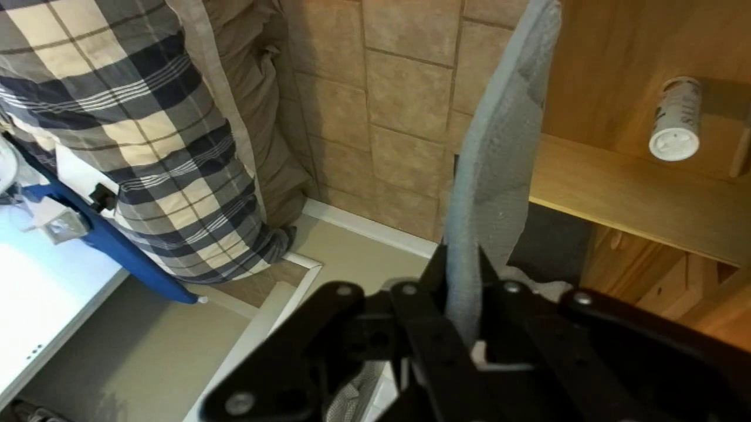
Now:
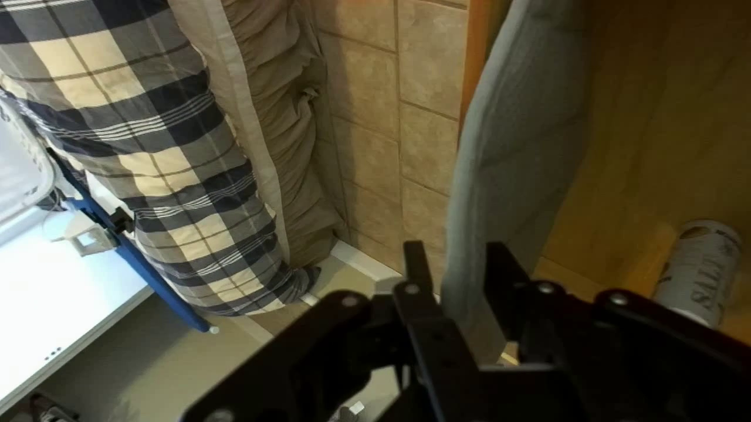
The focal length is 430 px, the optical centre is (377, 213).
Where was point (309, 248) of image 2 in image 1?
[283, 209]
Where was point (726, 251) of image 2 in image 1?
[695, 92]
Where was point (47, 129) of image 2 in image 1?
[22, 106]
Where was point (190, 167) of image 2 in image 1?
[176, 131]
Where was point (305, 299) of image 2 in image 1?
[287, 257]
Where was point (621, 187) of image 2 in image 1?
[620, 61]
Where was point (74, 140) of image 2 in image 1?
[55, 114]
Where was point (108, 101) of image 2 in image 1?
[91, 68]
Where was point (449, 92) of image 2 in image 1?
[414, 35]
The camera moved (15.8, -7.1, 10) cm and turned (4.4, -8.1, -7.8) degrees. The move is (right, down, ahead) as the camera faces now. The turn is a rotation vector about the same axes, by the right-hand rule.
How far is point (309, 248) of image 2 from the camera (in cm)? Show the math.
In image 1: (283, 209)
Lens distortion: small
With the camera's turn undone = (283, 209) rotated by (-4.4, 8.1, 7.8) degrees = (344, 233)
Shift in x = 344 - 309 = 35 px
Pixels from centre = 344 - 377 = -33 px
Depth = (focal length * move right - pixels from centre * move ahead) / shift = (430 * 15.8 - (-33) * 10) / 35 = (6794 - (-330)) / 35 = 7124 / 35 = 203.5 cm
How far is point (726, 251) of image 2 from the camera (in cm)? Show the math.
In image 1: (695, 92)
Lens distortion: small
With the camera's turn undone = (695, 92) rotated by (-4.4, 8.1, 7.8) degrees = (808, 167)
Shift in y = 167 - 251 = -84 px
Pixels from centre = 167 - 213 = -46 px
Depth = (focal length * move down - pixels from centre * move ahead) / shift = (430 * (-7.1) - (-46) * 10) / (-84) = (-3053 - (-460)) / (-84) = -2593 / (-84) = 30.9 cm
